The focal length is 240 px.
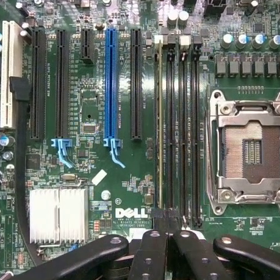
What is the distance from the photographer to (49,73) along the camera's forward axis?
0.207 meters

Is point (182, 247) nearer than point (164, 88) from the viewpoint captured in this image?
Yes

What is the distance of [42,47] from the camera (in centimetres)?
20.6

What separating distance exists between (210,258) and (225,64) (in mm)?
159

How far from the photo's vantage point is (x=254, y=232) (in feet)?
0.628

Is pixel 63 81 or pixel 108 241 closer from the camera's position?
pixel 108 241

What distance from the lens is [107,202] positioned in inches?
7.86

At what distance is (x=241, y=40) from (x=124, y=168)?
14.3 cm

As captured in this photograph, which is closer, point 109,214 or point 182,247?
point 182,247

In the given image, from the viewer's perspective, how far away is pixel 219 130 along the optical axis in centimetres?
19.4

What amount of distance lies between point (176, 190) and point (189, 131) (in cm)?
4.9

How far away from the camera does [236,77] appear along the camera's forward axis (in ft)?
0.649

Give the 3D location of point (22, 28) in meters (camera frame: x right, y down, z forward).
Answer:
(-0.096, -0.092, 0.202)

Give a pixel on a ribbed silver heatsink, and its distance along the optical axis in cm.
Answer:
(58, 214), 19.4 cm

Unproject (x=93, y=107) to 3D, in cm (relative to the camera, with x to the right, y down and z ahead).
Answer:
(-3.9, -2.7, 20.4)

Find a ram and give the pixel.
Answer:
[159, 116]

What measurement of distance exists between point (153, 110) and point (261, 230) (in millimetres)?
134

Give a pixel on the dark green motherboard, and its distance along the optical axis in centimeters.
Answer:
(134,177), 19.9 centimeters

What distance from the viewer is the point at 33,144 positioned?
0.206 metres

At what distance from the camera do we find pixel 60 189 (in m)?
0.198
